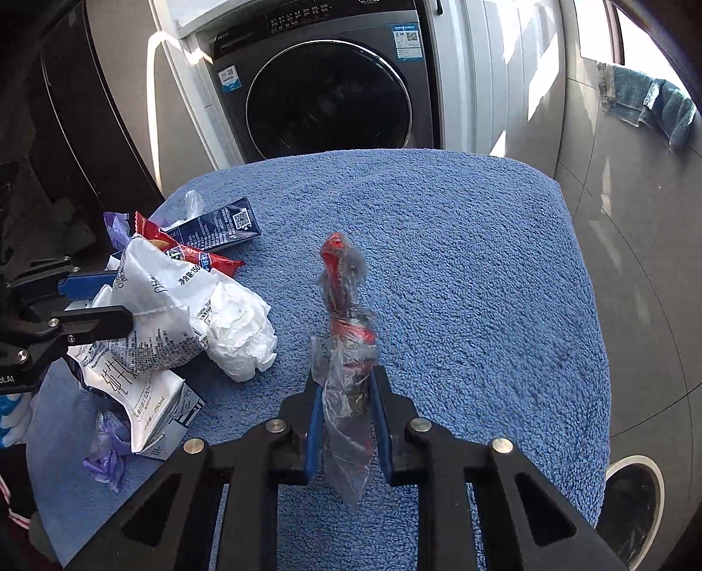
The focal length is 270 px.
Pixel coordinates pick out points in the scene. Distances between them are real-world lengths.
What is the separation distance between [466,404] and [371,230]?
14.4cm

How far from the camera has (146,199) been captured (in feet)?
2.899

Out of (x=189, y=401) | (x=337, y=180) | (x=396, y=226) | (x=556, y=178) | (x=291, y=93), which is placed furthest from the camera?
(x=556, y=178)

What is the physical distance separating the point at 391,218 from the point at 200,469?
0.206 metres

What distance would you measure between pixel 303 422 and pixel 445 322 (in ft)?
0.322

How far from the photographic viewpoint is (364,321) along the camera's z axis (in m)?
0.125

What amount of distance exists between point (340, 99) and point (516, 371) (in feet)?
2.427

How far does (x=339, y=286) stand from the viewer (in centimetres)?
12.2

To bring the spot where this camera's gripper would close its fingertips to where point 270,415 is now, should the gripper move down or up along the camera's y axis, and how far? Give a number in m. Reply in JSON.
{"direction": "down", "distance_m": 0.022}

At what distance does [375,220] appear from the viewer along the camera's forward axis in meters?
0.212

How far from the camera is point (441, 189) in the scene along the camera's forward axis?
222 mm

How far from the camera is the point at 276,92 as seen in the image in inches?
21.85

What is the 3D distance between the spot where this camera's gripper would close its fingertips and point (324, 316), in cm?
4.9

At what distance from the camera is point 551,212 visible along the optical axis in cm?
17.8

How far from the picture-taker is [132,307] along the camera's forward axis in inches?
4.15

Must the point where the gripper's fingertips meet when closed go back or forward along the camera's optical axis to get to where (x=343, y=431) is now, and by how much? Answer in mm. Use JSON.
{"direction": "back", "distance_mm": 30}

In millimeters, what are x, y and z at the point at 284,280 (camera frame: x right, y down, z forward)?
(-45, -19, 191)

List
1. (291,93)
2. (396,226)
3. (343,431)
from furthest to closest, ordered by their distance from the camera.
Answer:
(291,93)
(396,226)
(343,431)

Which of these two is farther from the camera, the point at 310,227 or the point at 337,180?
the point at 337,180

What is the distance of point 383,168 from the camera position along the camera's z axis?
266mm

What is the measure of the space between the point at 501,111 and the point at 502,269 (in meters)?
0.732

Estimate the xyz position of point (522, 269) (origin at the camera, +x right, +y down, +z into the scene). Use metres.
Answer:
(0.118, -0.024, 0.153)

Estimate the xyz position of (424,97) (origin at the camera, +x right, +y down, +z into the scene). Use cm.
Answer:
(20.7, -55.7, 54.0)

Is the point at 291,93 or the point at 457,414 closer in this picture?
the point at 457,414

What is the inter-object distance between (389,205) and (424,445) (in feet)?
0.649

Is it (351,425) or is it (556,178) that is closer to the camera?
(351,425)

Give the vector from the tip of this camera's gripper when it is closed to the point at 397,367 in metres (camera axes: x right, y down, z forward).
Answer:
(0.025, -0.005, 0.005)
